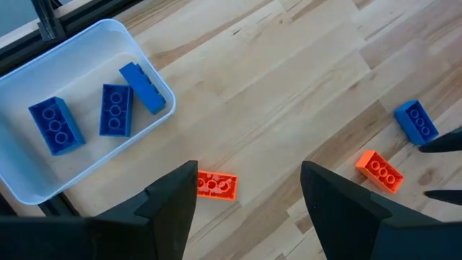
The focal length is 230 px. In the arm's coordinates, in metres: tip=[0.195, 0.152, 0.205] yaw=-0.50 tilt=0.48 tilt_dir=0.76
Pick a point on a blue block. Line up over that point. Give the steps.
Blue block: at (50, 112)
Spot straight below the gripper: (216, 162)
Offset right in the image: about -0.201 m
Offset up in the image: about 0.062 m
Image right, in the arm's axes = (cos(yaw), sin(yaw)) = (cos(-0.50), sin(-0.50)) = (0.878, -0.479)
Image up, in the arm's axes = (-sin(yaw), cos(yaw)) = (0.479, 0.878)
Move = offset right * image right + offset up * image up = -0.201 * (0.878, -0.479) + 0.062 * (0.479, 0.878) = (-0.147, 0.151) m
Target = tip + move = (0.195, 0.152) + (-0.147, 0.151) = (0.048, 0.303) m
Length of the move = sqrt((-0.147)^2 + 0.151^2) = 0.211 m
Lined up to begin with (within 0.02 m)? 0.211 >= 0.02, so no
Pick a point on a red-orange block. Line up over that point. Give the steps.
Red-orange block: at (217, 184)
Spot straight below the gripper: (216, 162)
Offset right in the image: about 0.001 m
Offset up in the image: about -0.028 m
Image right, in the arm's axes = (cos(yaw), sin(yaw)) = (cos(-0.50), sin(-0.50)) = (0.878, -0.479)
Image up, in the arm's axes = (-sin(yaw), cos(yaw)) = (0.479, 0.878)
Move = offset right * image right + offset up * image up = 0.001 * (0.878, -0.479) + (-0.028) * (0.479, 0.878) = (-0.013, -0.025) m
Target = tip + move = (0.195, 0.152) + (-0.013, -0.025) = (0.182, 0.127) m
Length of the move = sqrt((-0.013)^2 + (-0.025)^2) = 0.028 m
Lined up to begin with (within 0.02 m)? 0.028 >= 0.02, so no
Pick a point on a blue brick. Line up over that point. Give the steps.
Blue brick: at (118, 93)
Spot straight below the gripper: (216, 162)
Offset right in the image: about -0.124 m
Offset up in the image: about 0.086 m
Image right, in the arm's axes = (cos(yaw), sin(yaw)) = (cos(-0.50), sin(-0.50)) = (0.878, -0.479)
Image up, in the arm's axes = (-sin(yaw), cos(yaw)) = (0.479, 0.878)
Move = offset right * image right + offset up * image up = -0.124 * (0.878, -0.479) + 0.086 * (0.479, 0.878) = (-0.068, 0.135) m
Target = tip + move = (0.195, 0.152) + (-0.068, 0.135) = (0.127, 0.287) m
Length of the move = sqrt((-0.068)^2 + 0.135^2) = 0.151 m
Lined up to begin with (within 0.02 m)? 0.151 >= 0.02, so no
